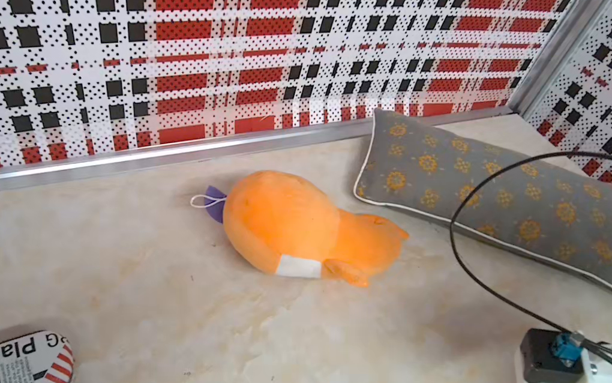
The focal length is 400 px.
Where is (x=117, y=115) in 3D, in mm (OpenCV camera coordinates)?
(-248, -93, 512)

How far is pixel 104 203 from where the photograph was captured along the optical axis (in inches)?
17.37

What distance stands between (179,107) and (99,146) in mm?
120

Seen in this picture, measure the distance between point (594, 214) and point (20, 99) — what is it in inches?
28.04

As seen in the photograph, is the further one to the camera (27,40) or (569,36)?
(569,36)

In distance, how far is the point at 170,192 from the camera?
48.0cm

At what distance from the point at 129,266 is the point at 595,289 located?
22.27 inches

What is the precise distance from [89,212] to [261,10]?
1.017 ft

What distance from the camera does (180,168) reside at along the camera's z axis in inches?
20.04

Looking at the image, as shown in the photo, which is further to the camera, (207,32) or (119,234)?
(207,32)

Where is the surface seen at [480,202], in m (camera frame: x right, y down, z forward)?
(0.214, 0.015, 0.539)

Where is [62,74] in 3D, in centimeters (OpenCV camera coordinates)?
(-28.0, -12.5, 44.1)

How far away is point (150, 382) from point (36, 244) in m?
0.186

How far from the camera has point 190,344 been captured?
0.361m

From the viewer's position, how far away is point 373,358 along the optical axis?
1.320 ft

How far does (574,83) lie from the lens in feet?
2.667

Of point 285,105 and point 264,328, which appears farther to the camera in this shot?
point 285,105

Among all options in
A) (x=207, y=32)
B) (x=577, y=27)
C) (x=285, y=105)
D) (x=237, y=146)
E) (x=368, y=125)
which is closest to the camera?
(x=207, y=32)

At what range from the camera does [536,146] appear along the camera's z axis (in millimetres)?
760

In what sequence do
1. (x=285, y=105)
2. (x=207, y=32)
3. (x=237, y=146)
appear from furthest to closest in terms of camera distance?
(x=285, y=105), (x=237, y=146), (x=207, y=32)

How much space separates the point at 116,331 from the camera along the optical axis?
35.0cm

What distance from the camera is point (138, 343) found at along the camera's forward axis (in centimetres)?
34.9

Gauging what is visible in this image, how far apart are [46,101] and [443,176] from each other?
494 mm
